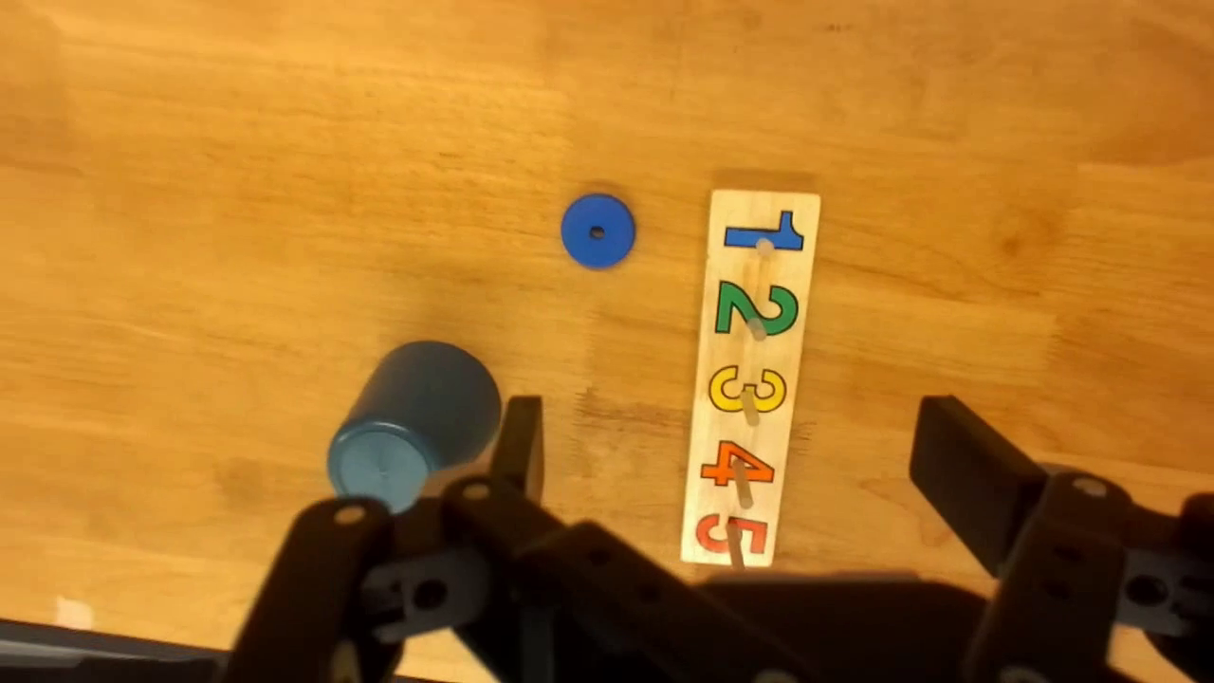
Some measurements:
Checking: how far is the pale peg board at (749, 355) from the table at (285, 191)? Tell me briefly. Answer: About 26.5 cm apart.
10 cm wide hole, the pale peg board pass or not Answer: Yes
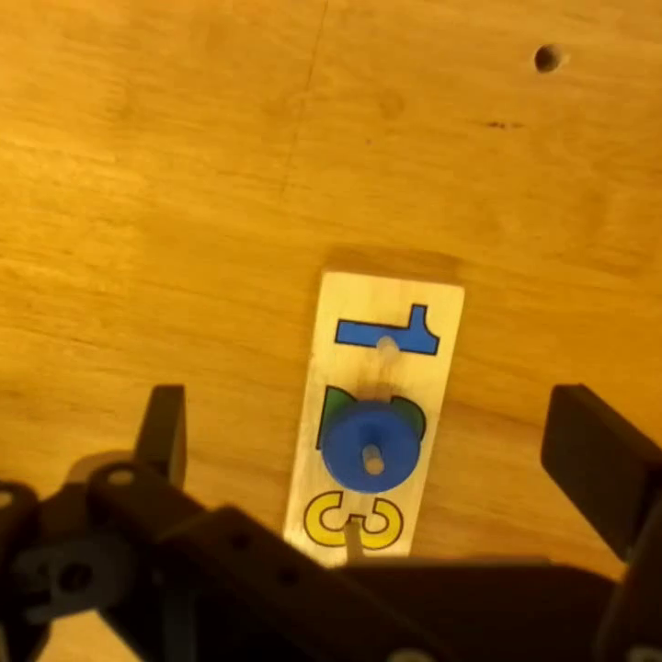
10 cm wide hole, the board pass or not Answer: Yes
